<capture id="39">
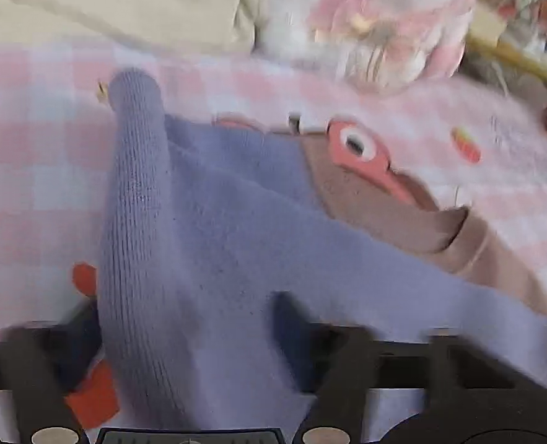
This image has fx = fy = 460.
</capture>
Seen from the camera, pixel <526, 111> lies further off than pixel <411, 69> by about 19.5 cm.
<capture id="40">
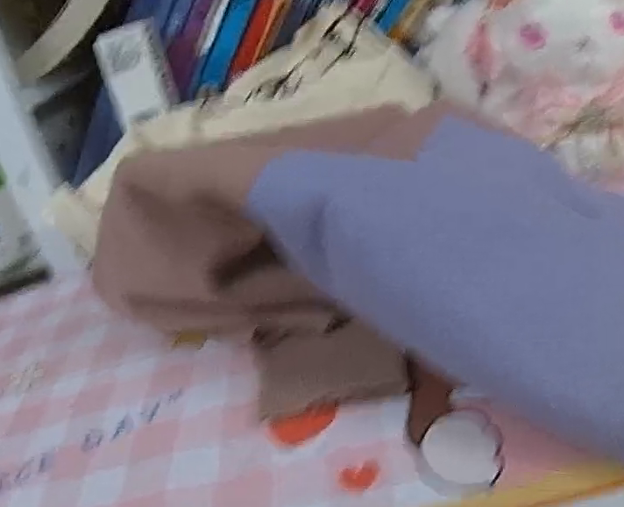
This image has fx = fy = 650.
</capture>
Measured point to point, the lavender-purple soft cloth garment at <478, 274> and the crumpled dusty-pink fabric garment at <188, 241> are 14.7 cm apart.
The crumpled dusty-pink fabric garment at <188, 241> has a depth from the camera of 32.8 cm.
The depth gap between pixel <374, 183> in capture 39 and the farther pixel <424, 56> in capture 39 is 7.4 cm.
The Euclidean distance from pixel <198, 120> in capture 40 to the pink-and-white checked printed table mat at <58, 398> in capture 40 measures 24.3 cm.
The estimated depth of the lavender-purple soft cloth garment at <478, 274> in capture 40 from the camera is 25.9 cm.
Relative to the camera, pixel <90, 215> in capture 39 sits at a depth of 19.2 cm.
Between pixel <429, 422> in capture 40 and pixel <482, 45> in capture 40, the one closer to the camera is pixel <429, 422> in capture 40.
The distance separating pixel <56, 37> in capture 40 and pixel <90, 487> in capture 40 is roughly 39.3 cm.
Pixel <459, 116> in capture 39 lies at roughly 43.0 cm from the camera.
